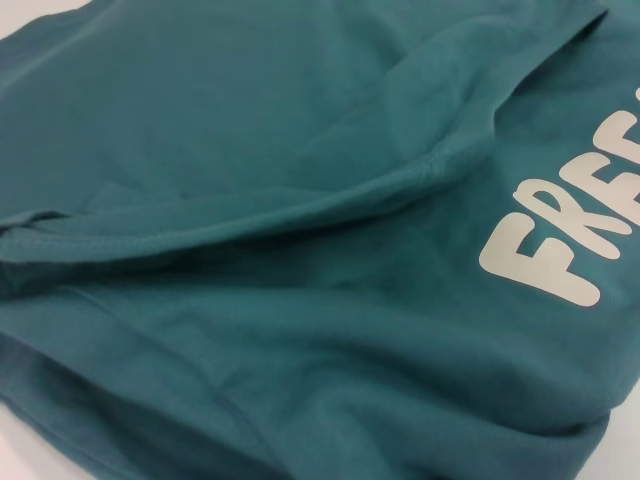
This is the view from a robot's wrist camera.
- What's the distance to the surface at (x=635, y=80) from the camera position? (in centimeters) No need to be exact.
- Approx. 36 cm.
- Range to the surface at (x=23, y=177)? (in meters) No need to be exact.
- Approx. 0.30 m.
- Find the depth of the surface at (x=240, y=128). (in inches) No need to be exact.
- Approx. 13 in.
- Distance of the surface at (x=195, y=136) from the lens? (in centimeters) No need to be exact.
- Approx. 32 cm.
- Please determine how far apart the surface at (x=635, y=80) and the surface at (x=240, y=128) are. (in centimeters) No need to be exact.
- Approx. 23 cm.
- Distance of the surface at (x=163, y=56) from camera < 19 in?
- Yes.
